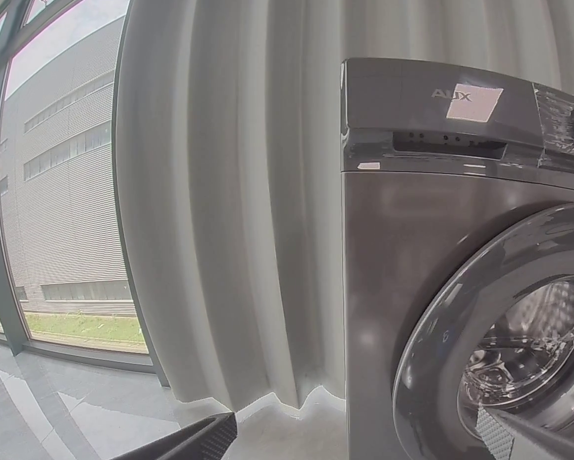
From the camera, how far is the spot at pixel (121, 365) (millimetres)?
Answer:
1116
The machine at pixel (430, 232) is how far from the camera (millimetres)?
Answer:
238
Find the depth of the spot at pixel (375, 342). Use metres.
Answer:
0.268
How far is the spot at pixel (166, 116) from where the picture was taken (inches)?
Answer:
29.5
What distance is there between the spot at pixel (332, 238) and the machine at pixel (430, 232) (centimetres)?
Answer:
44.1
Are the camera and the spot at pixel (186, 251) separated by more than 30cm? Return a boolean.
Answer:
True
